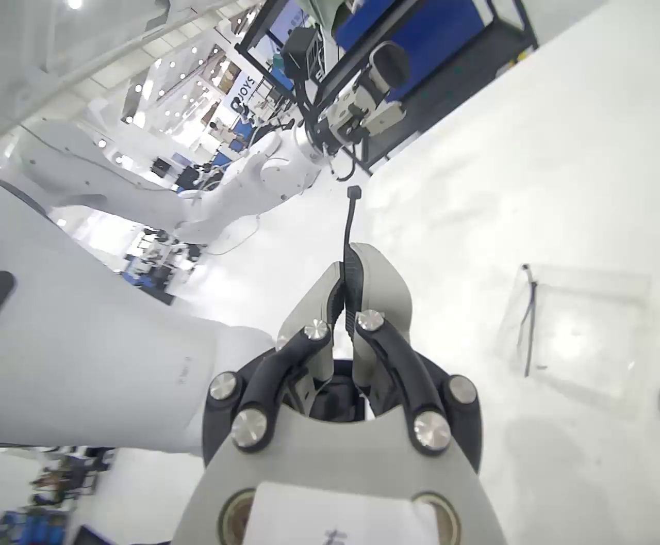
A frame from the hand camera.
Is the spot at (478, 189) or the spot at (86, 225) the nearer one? spot at (478, 189)
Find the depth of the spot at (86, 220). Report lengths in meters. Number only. 3.543
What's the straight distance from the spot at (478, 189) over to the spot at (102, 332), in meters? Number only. 0.555
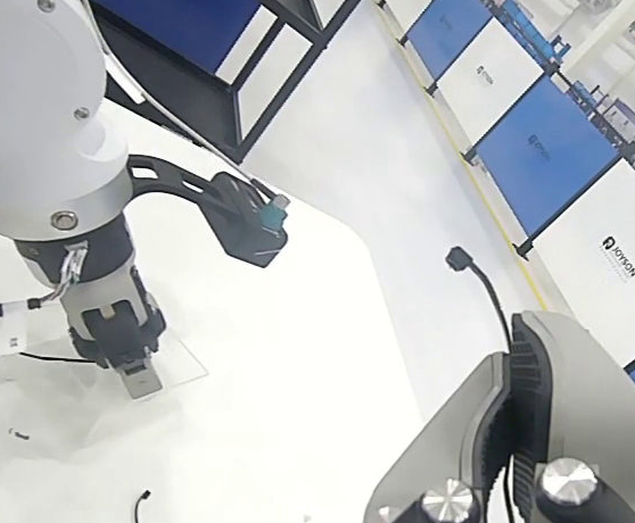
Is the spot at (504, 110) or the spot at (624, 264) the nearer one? spot at (624, 264)
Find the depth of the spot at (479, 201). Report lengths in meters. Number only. 4.533
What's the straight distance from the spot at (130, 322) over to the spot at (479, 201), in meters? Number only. 4.445
